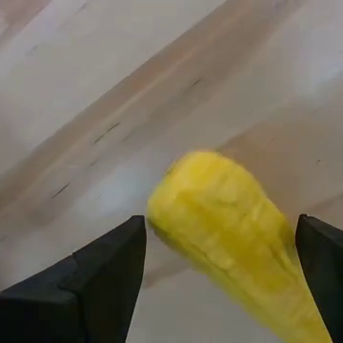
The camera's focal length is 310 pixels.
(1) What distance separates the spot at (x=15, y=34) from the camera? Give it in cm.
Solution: 14.1 cm
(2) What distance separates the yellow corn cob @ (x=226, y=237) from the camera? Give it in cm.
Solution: 11.9 cm
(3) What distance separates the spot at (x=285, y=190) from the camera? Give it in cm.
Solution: 13.0 cm
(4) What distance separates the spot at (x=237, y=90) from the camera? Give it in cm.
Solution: 12.4 cm
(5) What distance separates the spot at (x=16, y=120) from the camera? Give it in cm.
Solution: 15.4 cm
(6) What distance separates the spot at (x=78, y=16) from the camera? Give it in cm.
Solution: 13.2 cm
